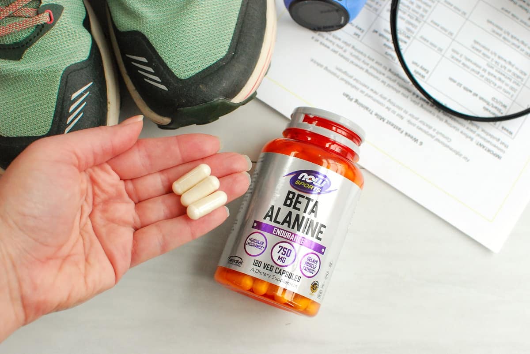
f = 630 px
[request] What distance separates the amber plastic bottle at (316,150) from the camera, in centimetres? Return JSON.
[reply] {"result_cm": 35.1}
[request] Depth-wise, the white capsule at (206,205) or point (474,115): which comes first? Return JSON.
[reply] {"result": "white capsule at (206,205)"}
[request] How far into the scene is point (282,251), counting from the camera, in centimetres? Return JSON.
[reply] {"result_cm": 34.1}
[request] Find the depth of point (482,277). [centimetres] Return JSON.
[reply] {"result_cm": 40.3}
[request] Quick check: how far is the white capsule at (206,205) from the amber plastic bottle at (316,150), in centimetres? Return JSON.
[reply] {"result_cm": 6.8}
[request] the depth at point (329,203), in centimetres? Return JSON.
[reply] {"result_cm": 34.7}
